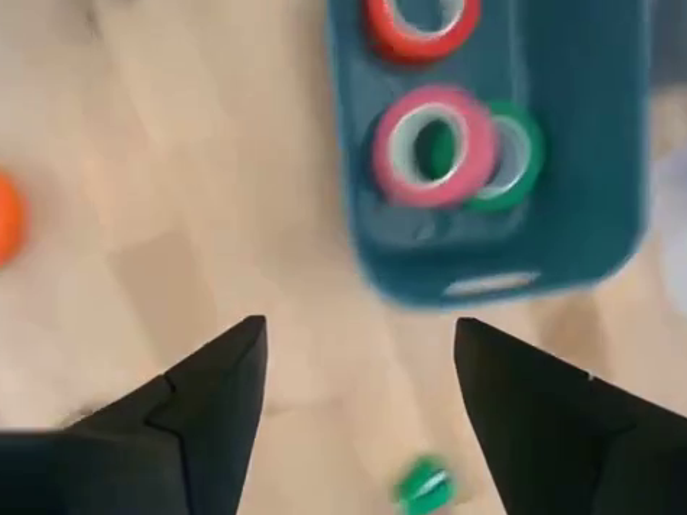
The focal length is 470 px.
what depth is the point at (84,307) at 266 mm.
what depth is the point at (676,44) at 312 mm.
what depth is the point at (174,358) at 279 mm.
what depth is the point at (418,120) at 249 mm.
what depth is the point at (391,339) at 303 mm.
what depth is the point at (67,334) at 266 mm.
